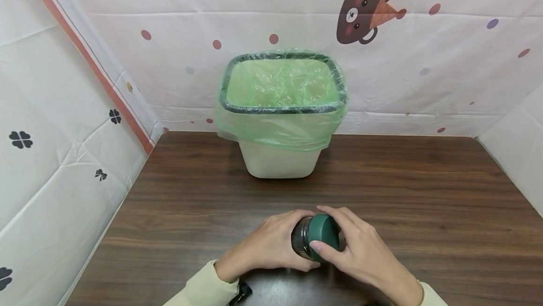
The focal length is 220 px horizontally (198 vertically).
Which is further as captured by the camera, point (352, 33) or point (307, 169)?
point (307, 169)

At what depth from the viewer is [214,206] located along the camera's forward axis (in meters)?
0.532

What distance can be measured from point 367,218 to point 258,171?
0.924ft

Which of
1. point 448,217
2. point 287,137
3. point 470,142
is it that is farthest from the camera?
point 470,142

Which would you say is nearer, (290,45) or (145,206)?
(290,45)

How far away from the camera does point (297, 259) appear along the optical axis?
34.7cm

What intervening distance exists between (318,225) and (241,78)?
34.6 centimetres

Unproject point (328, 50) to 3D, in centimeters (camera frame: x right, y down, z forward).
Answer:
(12.5, -24.9, 47.8)

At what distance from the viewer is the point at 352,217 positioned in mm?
355

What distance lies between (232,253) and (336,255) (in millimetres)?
164

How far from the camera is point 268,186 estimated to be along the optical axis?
564 millimetres

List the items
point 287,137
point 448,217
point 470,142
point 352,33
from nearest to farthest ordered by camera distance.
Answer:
point 287,137, point 352,33, point 448,217, point 470,142

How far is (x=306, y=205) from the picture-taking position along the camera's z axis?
20.75 inches

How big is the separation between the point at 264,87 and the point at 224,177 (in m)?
0.280

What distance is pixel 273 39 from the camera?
46.6cm

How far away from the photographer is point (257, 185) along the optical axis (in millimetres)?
570

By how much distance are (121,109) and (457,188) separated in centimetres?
86.4

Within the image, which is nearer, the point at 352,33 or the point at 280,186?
the point at 352,33

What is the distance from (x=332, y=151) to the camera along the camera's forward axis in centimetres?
63.0

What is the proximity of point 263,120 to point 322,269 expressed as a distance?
34.5cm

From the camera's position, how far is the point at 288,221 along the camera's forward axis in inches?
14.41

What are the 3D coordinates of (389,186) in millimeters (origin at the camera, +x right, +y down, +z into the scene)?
(302, 95, 553)

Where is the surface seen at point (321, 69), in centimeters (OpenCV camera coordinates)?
(10.9, -20.1, 47.1)
